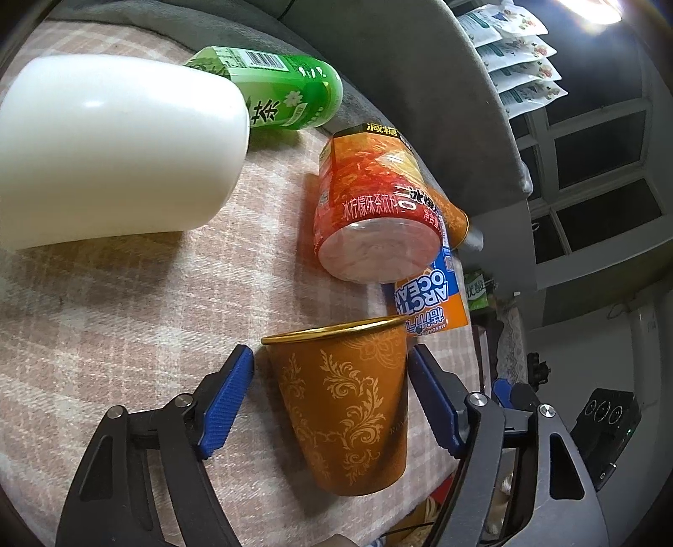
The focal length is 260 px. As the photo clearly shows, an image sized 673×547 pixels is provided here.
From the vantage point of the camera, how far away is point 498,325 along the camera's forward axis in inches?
38.09

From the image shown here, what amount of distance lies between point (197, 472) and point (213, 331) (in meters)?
0.076

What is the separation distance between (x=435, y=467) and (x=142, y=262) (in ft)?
1.089

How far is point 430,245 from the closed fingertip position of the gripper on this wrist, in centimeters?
8.3

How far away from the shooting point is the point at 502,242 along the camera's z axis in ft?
1.796

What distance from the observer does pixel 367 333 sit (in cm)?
9.6

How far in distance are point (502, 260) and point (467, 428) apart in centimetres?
73.5

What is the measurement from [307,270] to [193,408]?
118mm

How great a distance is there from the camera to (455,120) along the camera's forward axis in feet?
0.856

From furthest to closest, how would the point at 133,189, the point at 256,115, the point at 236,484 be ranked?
the point at 256,115
the point at 236,484
the point at 133,189

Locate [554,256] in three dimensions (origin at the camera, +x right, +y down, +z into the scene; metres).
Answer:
(1.807, -0.190, 1.519)

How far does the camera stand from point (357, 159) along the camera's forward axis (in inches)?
5.88

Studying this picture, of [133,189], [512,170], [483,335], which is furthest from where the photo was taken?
[483,335]

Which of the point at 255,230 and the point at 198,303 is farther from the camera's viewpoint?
the point at 255,230

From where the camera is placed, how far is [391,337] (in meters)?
0.102

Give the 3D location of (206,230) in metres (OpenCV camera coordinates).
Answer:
(-0.067, -0.026, 0.126)

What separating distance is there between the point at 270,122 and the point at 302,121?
0.111 feet

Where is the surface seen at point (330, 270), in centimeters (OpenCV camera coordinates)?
(-0.1, -0.6, 17.4)

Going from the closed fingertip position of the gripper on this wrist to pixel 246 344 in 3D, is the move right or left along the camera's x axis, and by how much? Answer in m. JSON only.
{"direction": "left", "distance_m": 0.043}

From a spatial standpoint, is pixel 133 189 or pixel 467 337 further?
pixel 467 337

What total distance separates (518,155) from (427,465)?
457 millimetres

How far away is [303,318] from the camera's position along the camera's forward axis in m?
0.159

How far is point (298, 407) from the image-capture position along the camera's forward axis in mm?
103

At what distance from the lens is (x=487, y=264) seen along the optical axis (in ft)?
2.172

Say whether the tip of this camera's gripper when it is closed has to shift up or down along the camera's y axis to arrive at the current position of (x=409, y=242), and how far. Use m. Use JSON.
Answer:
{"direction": "up", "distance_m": 0.056}

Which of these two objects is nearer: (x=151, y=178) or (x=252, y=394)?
(x=151, y=178)

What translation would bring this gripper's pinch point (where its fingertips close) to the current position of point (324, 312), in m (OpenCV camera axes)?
(-0.004, -0.013, 0.043)
